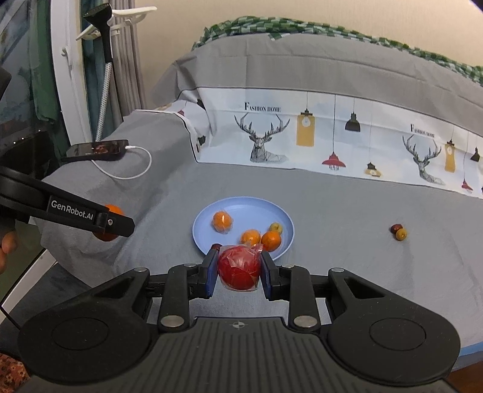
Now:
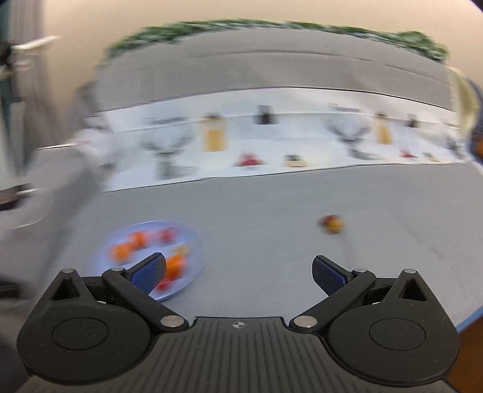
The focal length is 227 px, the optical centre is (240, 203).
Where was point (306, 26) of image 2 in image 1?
[395, 44]
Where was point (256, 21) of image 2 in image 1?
[351, 32]
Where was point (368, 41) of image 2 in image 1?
[448, 71]
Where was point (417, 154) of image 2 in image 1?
[473, 187]
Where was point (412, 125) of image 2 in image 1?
[474, 158]
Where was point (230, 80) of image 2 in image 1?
[325, 83]
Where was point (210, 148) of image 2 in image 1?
[298, 142]
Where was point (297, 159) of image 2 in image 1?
[373, 168]
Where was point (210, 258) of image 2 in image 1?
[297, 239]
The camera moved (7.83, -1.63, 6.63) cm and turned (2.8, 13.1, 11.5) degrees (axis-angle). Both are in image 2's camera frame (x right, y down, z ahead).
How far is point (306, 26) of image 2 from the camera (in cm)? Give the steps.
Same point in image 1: (395, 44)
Lens distortion: too large to triangulate
Depth ≈ 64.5 cm
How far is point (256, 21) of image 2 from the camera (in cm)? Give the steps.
Same point in image 1: (351, 32)
Lens distortion: too large to triangulate
Depth ≈ 63.6 cm
